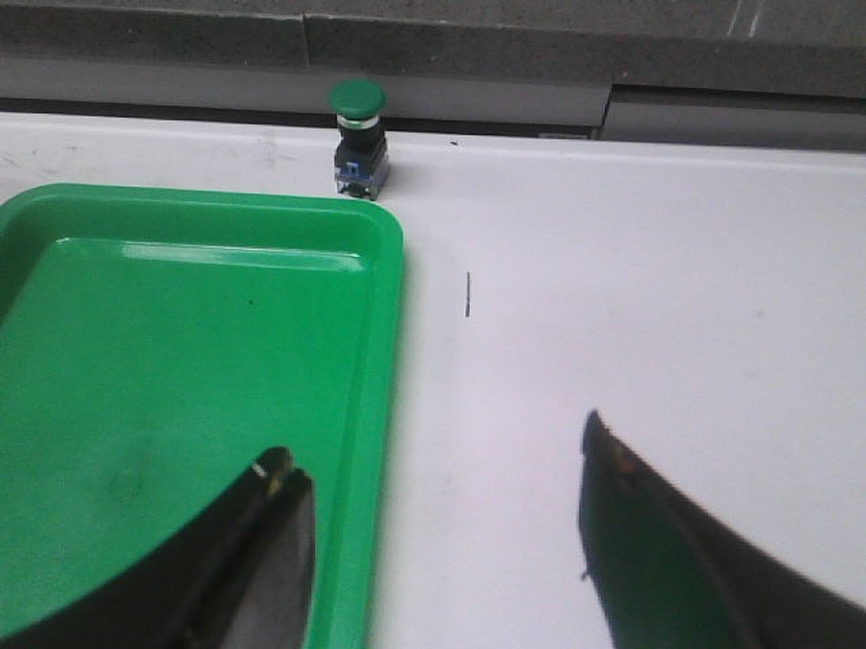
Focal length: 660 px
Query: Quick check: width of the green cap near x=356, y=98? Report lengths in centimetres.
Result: 3.6 centimetres
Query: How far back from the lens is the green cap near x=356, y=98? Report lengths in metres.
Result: 0.438 metres
